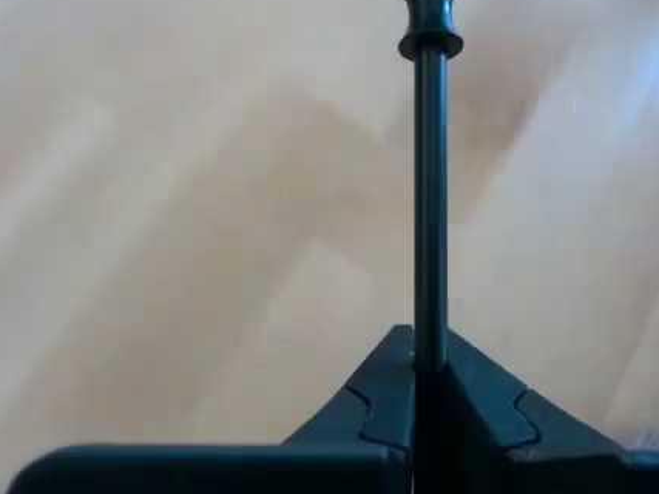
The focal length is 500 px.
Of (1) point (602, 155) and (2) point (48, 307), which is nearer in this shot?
(2) point (48, 307)

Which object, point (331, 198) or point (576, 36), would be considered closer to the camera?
point (331, 198)

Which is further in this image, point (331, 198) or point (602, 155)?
point (602, 155)

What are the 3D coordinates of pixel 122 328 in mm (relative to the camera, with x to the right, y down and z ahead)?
(-68, 27, 170)

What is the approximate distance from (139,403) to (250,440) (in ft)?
0.12

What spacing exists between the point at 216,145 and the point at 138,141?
0.089 ft

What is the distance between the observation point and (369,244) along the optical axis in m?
0.19

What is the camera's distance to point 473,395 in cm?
6.9

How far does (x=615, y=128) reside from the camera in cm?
22.4

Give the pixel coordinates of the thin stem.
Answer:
(428,209)

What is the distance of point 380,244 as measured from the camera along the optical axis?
0.19m

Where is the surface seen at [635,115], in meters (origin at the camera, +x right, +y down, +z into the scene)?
(0.146, -0.063, 0.228)

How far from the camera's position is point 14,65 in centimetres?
18.2

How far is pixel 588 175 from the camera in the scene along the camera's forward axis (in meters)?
0.22

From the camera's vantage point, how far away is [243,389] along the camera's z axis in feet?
0.56

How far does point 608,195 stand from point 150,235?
19.2cm

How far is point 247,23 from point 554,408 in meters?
0.19

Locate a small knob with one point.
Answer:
[428,0]

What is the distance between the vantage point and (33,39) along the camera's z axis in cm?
18.6
